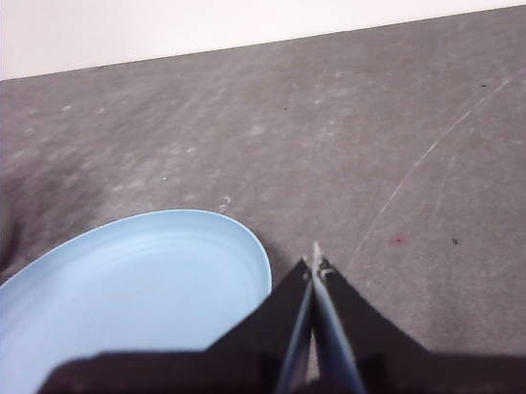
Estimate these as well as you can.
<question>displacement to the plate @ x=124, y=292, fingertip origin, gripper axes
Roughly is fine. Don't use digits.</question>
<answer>five inches left, four inches down and six inches forward</answer>
